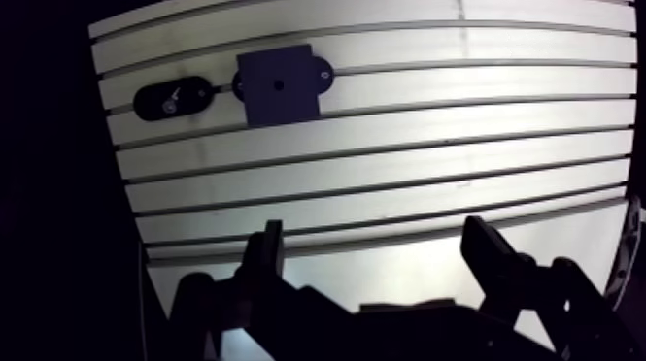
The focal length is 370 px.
**Give me the depth of the point at (242,152). No need to be exact.**
It's about 18 inches away.

**Give me the depth of the point at (365,246). No need to be exact.**
It's about 20 inches away.

**Give me the depth of the point at (504,276). No need to be exact.**
It's about 4 inches away.

**Give me the depth of the point at (248,114). No need to be exact.**
It's about 15 inches away.

**Give me the depth of the point at (530,178). No need to be exact.**
It's about 19 inches away.

**Give me the depth of the point at (485,92). No need to be exact.**
It's about 17 inches away.

